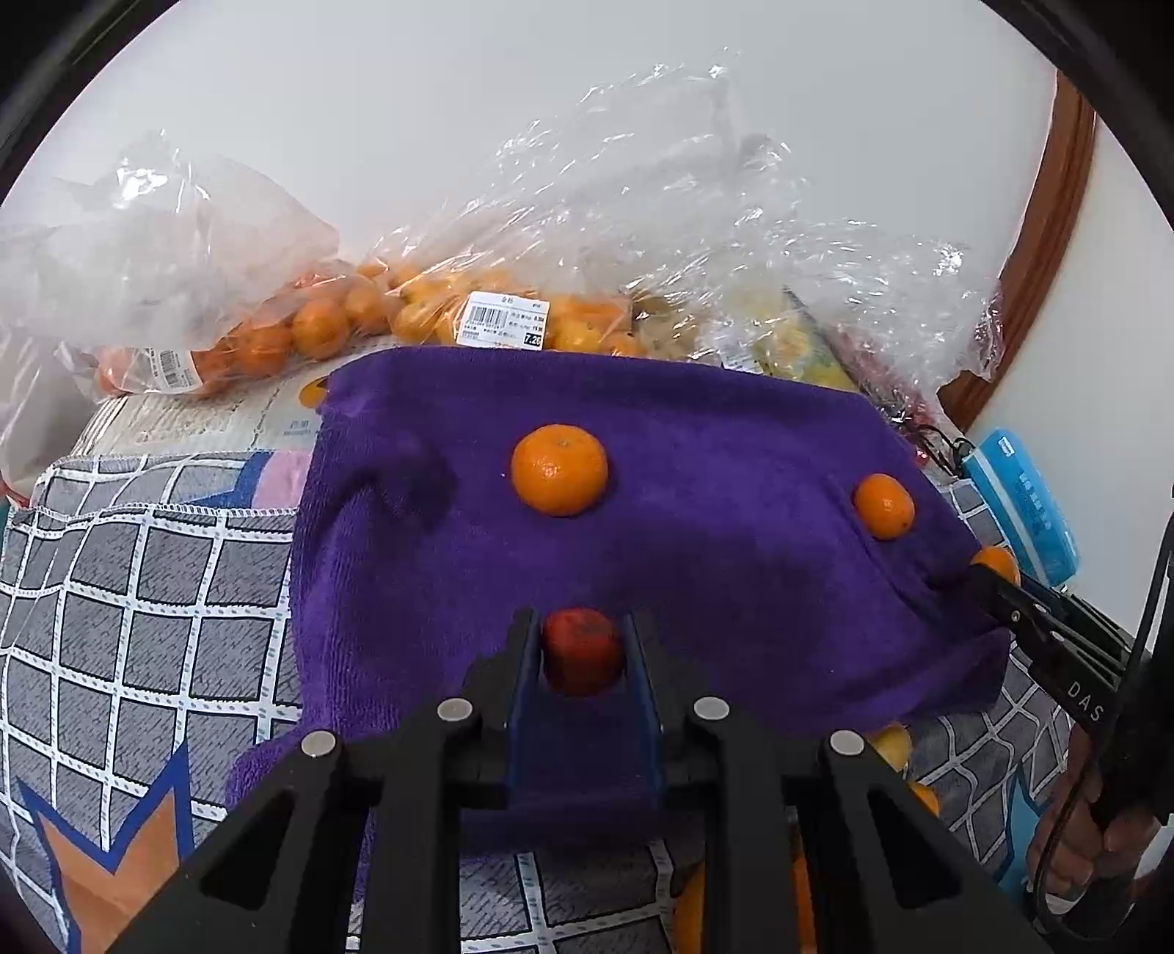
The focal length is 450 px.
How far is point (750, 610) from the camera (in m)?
0.186
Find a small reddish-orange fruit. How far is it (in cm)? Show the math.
Location: (582, 650)
Endpoints: (580, 608), (586, 696)
Size in the image = √((586 − 580)² + (696 − 608)²) = 88 px
Actual size ≈ 2.3 cm
Depth = focal length × actual size / size in the image = 450 × 2.3 / 88 = 11.8 cm
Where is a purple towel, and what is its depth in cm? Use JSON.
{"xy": [698, 470], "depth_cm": 23.8}
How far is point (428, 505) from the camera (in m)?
0.176
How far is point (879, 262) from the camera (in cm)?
23.7
